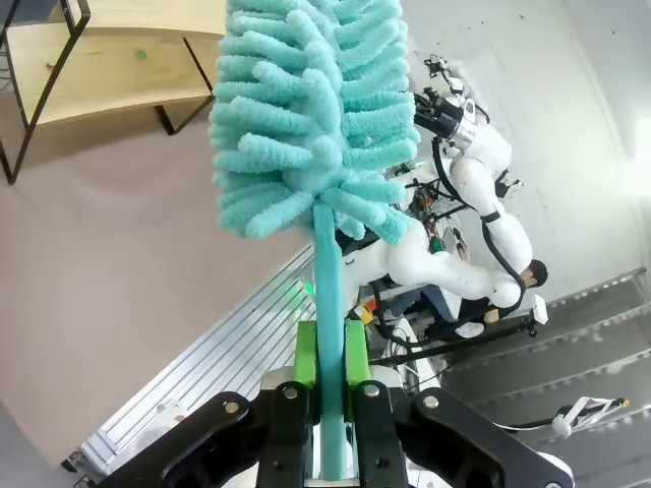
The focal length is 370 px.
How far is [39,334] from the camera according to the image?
0.43m

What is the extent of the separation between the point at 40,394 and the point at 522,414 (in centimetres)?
333.8

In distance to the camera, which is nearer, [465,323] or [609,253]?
[465,323]

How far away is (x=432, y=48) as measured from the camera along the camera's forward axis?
3.05m

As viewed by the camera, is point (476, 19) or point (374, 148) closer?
point (374, 148)

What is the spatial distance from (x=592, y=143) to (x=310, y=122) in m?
3.81

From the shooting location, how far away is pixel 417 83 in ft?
10.73

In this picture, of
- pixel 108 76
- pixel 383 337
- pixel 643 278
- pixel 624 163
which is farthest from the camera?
pixel 643 278

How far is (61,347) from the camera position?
45.3 centimetres

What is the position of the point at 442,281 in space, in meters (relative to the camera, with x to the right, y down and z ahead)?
(0.354, 0.096, 1.082)

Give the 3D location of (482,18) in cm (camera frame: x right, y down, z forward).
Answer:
(144.2, -213.3, 272.5)

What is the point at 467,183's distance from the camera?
855 millimetres

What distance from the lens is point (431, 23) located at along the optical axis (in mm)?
2940

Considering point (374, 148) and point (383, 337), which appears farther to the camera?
point (383, 337)

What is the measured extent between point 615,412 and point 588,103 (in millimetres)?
2706

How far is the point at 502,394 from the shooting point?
117.70 inches

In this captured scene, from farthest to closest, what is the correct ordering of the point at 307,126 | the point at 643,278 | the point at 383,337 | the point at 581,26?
the point at 643,278 → the point at 581,26 → the point at 383,337 → the point at 307,126

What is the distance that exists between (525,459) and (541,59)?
12.102 ft

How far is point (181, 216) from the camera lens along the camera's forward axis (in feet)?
2.41

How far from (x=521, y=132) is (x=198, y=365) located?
342.1 cm

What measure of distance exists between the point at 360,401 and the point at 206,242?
72.5cm

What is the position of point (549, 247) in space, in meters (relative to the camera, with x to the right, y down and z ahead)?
(2.376, -0.021, 3.437)

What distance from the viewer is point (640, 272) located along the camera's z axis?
3.06 metres
